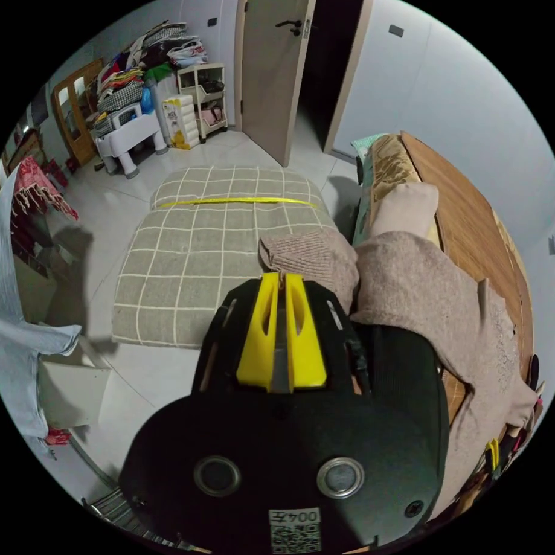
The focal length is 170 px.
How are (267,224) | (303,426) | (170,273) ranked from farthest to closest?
(267,224)
(170,273)
(303,426)

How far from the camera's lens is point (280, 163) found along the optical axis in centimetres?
140.6

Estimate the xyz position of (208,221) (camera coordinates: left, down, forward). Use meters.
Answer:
(0.127, -0.101, 0.288)

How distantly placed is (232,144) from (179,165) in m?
0.642

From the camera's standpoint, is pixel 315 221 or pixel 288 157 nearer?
pixel 315 221

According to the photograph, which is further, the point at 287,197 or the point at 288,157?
the point at 288,157

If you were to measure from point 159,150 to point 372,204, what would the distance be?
2.320m

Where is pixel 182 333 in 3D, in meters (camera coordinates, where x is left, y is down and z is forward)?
(0.117, 0.068, 0.186)

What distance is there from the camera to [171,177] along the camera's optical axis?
0.296 m

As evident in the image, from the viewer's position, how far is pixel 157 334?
0.578 feet

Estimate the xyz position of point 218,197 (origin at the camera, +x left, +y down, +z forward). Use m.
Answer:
(0.122, -0.165, 0.322)

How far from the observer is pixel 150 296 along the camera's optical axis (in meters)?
0.196

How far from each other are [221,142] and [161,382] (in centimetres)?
226.9

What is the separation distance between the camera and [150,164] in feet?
4.439

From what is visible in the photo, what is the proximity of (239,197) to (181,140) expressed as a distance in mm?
1998

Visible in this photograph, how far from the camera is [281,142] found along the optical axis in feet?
3.951

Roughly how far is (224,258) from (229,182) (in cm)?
20.5

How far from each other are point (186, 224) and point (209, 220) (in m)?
0.044

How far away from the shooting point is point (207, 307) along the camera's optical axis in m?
0.211

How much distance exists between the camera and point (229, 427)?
0.041 meters

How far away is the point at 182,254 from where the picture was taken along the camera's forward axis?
245mm

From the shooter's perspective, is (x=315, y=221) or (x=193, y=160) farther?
(x=193, y=160)

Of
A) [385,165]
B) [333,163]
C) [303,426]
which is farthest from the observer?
[333,163]
